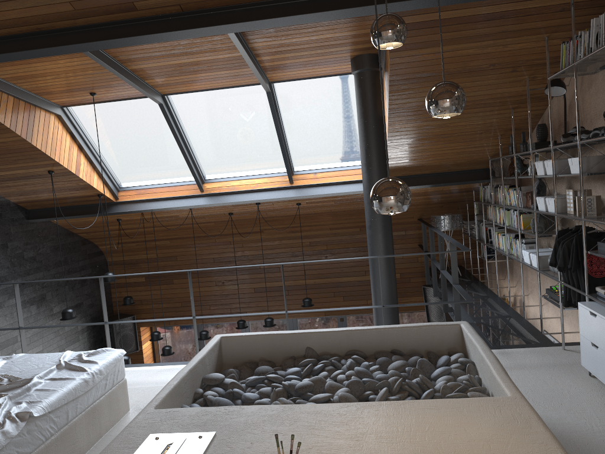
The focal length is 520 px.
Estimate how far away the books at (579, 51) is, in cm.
404.2
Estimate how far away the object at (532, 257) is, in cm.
548.3
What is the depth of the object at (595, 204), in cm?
405.5
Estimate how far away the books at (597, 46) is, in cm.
378.8
